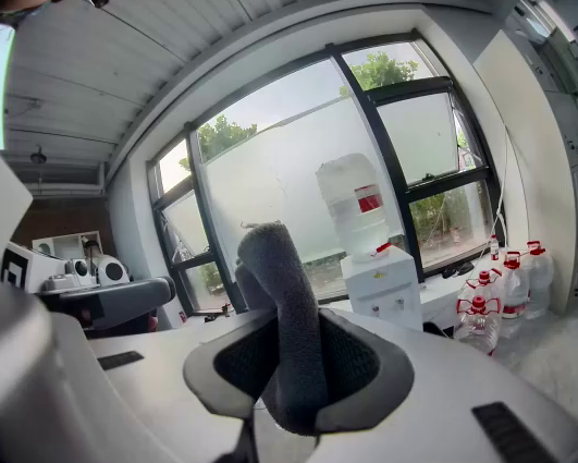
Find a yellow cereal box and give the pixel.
This image doesn't seem to have a yellow cereal box in it.
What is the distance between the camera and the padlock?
I'd need a view that shows the padlock, and this one doesn't.
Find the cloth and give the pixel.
[283, 327]
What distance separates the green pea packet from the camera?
I'd need a view that shows the green pea packet, and this one doesn't.
